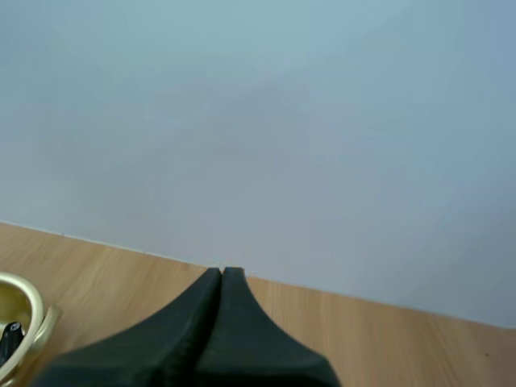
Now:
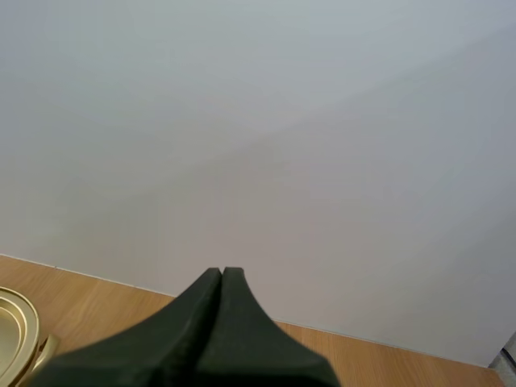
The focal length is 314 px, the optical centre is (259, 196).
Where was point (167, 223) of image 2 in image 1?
[171, 185]
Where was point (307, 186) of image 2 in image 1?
[326, 138]
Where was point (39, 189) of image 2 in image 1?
[33, 153]
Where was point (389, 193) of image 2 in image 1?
[422, 143]
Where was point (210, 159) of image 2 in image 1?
[213, 110]
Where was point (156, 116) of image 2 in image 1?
[148, 62]
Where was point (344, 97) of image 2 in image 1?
[371, 25]
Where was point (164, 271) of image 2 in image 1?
[173, 236]
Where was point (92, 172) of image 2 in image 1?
[86, 132]
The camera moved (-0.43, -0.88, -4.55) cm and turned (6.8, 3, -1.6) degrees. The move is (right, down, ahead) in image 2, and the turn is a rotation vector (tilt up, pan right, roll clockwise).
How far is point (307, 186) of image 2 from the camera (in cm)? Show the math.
In image 1: (326, 138)
Lens distortion: small
Without the rotation = (326, 138) rotated by (-6.8, -3, 1.6) degrees = (309, 178)
Disparity in y = 178 - 186 = -8 px, too small to triangulate
Estimated depth ≈ 41.3 cm
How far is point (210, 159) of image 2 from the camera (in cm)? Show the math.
In image 1: (213, 110)
Lens distortion: small
Without the rotation = (213, 110) rotated by (-6.8, -3, 1.6) degrees = (199, 147)
Disparity in y = 147 - 159 = -12 px
Pixels from centre = 147 - 196 = -49 px
Depth = (focal length · move down - pixels from centre · move ahead) / disparity = (314 · (-0.88) - (-49) · (-4.55)) / (-12) = (-276.32 - 222.95) / (-12) = -499.27 / (-12) = 41.6 cm
